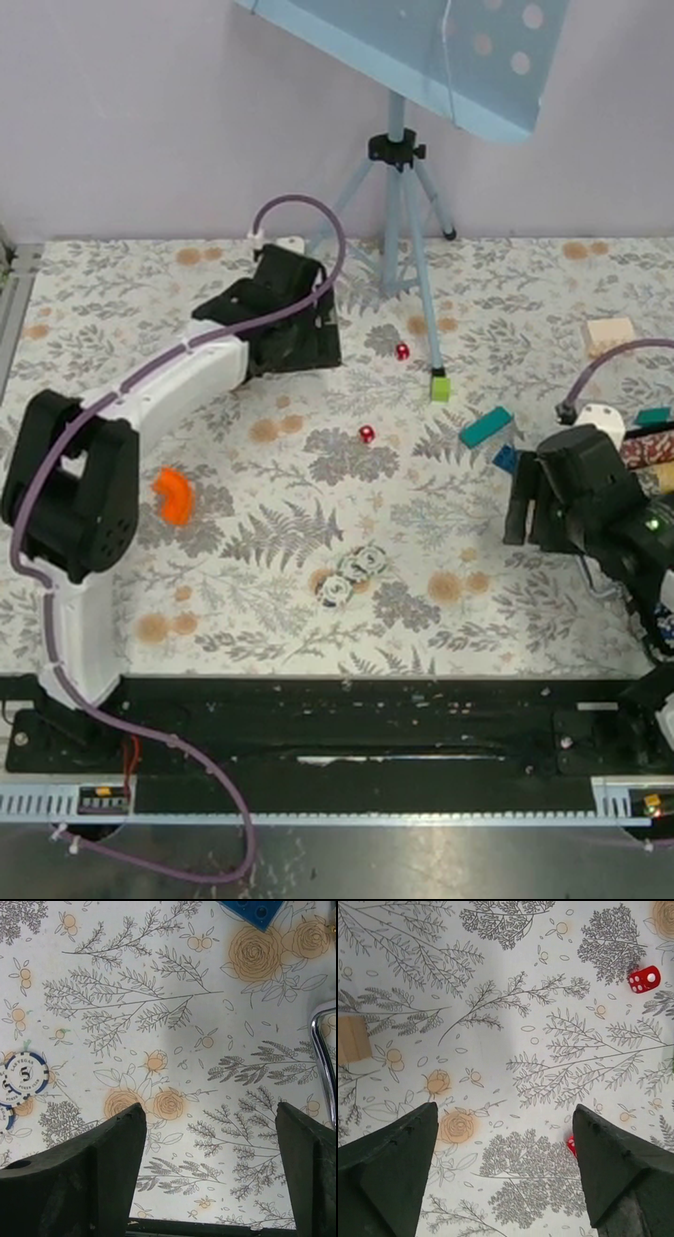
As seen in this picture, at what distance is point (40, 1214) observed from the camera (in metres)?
0.07

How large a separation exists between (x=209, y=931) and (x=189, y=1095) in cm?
13.0

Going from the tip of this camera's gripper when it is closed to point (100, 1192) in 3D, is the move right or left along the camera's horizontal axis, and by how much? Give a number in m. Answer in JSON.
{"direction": "left", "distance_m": 0.041}

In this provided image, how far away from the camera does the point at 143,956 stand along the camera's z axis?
0.25 m

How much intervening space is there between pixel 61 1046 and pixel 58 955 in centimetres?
7.6

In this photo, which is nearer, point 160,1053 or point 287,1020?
point 287,1020

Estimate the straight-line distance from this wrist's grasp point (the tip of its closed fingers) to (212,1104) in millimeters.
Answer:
108

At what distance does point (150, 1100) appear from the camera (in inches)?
10.61

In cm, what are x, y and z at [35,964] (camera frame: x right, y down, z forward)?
(-11.2, -8.9, 27.7)

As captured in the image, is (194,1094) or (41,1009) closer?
(194,1094)

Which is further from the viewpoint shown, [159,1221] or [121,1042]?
[159,1221]

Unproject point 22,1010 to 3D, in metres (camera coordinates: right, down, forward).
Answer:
(-0.128, -0.052, 0.290)

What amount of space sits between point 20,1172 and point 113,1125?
44mm

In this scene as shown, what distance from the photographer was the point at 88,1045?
277 millimetres

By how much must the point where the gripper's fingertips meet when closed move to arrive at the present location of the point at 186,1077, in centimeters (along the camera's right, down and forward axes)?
(-0.5, -1.3, 10.8)

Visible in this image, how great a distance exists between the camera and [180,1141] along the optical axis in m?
0.27

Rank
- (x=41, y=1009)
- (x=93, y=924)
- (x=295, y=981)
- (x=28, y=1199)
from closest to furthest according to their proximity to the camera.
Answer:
(x=28, y=1199) < (x=295, y=981) < (x=93, y=924) < (x=41, y=1009)

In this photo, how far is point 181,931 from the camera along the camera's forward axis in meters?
0.23

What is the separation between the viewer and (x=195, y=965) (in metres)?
0.24

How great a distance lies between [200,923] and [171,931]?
0.02m

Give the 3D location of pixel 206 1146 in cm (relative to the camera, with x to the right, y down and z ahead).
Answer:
(3.4, 6.8, 26.2)

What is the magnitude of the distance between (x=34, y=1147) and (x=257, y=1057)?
23.3 centimetres

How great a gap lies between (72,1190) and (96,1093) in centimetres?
21.0

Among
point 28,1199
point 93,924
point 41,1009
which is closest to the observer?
point 28,1199

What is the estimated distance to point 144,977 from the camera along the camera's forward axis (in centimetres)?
25.1

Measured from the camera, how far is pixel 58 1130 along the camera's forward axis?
30.3 cm

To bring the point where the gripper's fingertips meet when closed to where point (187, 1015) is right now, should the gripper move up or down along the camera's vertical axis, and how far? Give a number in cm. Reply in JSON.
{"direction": "up", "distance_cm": 6.3}
